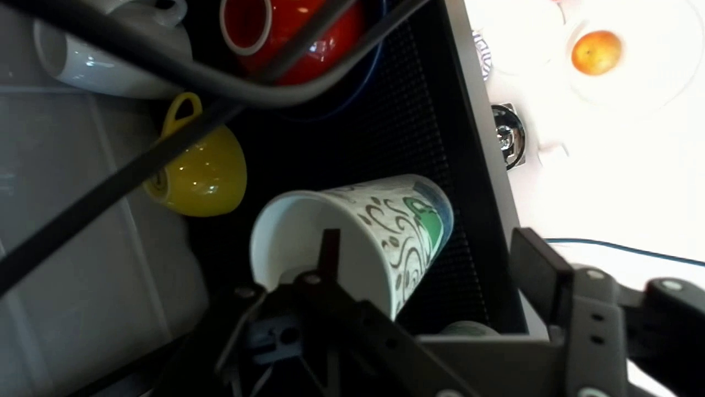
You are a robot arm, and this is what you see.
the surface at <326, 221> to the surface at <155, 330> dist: 30.0 centimetres
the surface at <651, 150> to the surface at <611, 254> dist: 21.4 centimetres
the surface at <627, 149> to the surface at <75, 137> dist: 86.6 centimetres
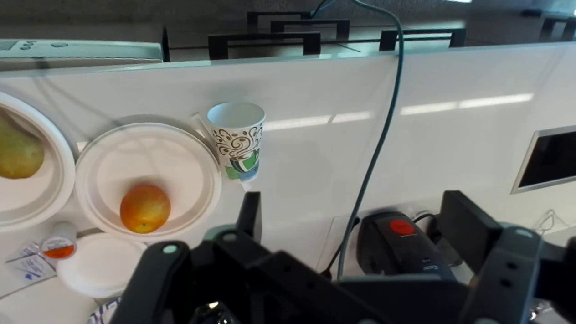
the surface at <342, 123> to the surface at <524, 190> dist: 62.1 centimetres
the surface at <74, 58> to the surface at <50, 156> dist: 14.7 centimetres
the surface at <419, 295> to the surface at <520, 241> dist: 4.8 centimetres
